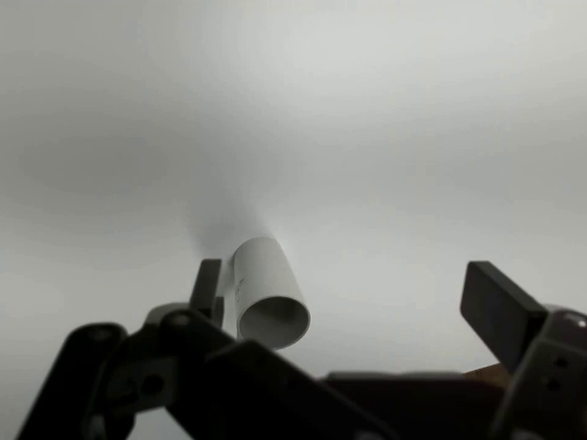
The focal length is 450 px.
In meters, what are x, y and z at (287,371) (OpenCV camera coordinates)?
(-0.001, 0.030, 0.089)

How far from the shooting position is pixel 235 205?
1.817ft

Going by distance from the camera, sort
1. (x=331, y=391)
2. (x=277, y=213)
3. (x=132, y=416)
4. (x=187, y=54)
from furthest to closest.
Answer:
(x=277, y=213) → (x=187, y=54) → (x=132, y=416) → (x=331, y=391)

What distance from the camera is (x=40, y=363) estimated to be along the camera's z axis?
2.052 feet

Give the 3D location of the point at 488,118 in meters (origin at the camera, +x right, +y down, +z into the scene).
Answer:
(0.237, -0.123, 0.565)

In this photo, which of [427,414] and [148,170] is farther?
[148,170]

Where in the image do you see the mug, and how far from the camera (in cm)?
(264, 272), 51.1 cm

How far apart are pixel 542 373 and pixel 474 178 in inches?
21.89

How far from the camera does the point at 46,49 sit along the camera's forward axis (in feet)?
1.378

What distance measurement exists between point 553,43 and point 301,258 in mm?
390

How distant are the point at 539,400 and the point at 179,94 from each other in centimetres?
45.2

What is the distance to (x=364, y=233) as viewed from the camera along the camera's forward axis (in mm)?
619

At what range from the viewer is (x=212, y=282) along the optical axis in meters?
0.137

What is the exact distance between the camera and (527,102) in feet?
1.856

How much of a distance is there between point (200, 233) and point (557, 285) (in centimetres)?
58.5

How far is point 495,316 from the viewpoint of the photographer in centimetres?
14.3

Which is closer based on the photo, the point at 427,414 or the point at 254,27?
the point at 427,414

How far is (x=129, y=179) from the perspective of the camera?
50.7 cm
